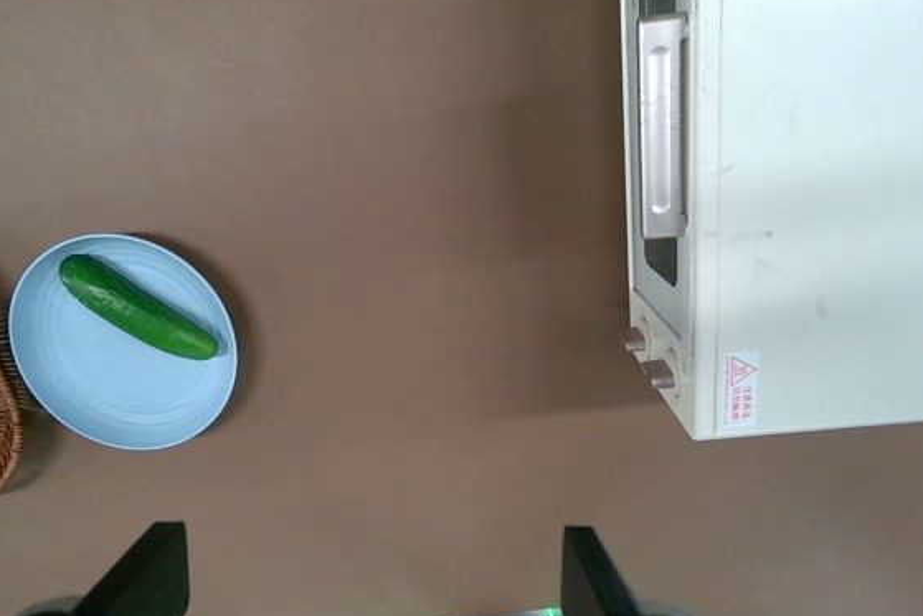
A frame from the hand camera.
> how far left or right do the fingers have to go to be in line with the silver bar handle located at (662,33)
My estimate is 5.8 inches to the right.
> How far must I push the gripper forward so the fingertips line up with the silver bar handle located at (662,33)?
About 9.5 inches, forward only.
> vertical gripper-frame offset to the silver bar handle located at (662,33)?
7.3 inches up in the wrist view.
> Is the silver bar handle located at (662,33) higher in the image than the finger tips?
Yes.
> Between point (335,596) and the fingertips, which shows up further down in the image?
Point (335,596) is further down in the image.
